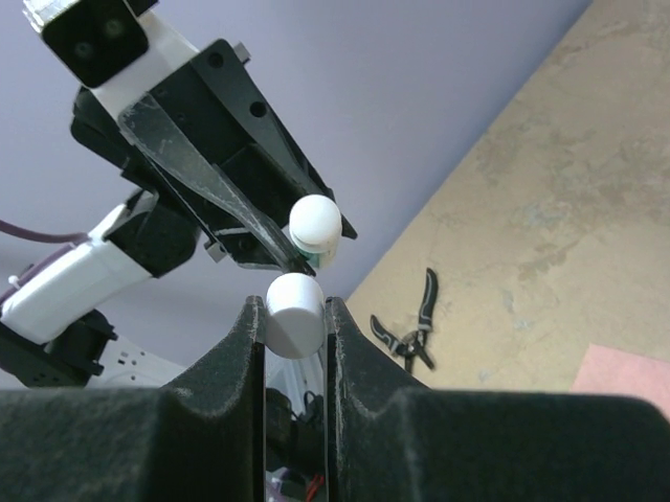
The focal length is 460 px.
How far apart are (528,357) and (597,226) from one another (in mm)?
159

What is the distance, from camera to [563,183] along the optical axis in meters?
0.572

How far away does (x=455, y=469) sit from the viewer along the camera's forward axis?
3.8 cm

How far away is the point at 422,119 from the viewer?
0.778 meters

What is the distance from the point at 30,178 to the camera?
2.211 ft

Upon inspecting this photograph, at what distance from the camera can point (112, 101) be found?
0.761ft

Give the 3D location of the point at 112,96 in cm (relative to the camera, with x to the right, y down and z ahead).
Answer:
(-11.7, -8.1, 23.1)

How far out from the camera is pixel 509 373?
19.33 inches

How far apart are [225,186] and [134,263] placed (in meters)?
0.204

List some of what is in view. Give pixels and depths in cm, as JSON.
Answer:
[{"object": "pliers", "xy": [427, 302], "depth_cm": 64.3}, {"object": "cap", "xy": [295, 314], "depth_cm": 13.6}]

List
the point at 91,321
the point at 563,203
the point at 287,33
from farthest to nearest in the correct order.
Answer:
the point at 287,33 → the point at 563,203 → the point at 91,321

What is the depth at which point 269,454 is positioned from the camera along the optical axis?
0.567 meters

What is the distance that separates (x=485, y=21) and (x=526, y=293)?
462 mm

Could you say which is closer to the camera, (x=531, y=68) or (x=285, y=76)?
(x=285, y=76)

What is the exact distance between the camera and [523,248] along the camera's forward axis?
22.33 inches

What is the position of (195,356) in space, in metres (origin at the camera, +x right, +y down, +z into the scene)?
(-0.276, 0.207, 0.873)

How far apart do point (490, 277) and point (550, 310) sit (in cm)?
10.2
